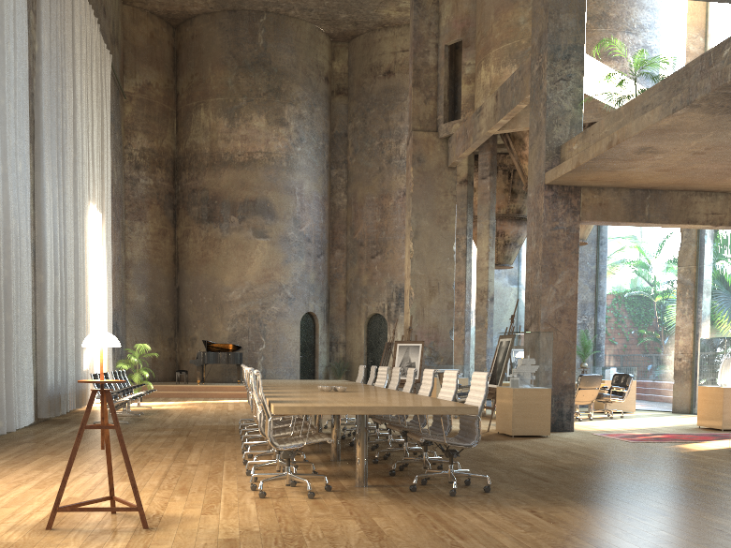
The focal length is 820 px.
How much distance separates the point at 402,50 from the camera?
89.9 ft

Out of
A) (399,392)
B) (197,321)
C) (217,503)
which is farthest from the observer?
(197,321)

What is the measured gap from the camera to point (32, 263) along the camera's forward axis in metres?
13.5

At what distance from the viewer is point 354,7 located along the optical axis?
26209 mm

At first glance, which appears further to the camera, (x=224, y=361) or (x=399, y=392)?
(x=224, y=361)

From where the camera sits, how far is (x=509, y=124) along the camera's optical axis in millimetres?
17098

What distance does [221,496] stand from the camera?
646 cm

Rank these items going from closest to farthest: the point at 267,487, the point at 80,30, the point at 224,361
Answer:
the point at 267,487 → the point at 80,30 → the point at 224,361

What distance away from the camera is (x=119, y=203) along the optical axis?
2431cm

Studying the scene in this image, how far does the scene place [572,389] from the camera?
13.0 metres

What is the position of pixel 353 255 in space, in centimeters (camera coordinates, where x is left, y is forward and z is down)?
(40, 2782, -58)

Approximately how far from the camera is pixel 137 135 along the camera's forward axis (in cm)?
2602

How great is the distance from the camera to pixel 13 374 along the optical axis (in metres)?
11.5

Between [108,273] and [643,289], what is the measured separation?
23906mm

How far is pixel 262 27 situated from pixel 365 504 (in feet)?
73.9

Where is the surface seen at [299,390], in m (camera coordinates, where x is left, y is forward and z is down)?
(0.75, 9.26, 1.31)

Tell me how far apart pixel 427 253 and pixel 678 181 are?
7.87 meters

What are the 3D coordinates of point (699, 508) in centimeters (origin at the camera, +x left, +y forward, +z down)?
(-258, 615, 179)

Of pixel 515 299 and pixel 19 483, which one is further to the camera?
pixel 515 299

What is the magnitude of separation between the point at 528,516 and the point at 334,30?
24.2 meters

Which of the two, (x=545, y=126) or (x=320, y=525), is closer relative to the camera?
(x=320, y=525)

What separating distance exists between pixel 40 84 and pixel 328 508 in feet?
35.0

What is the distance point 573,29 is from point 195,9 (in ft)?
52.5
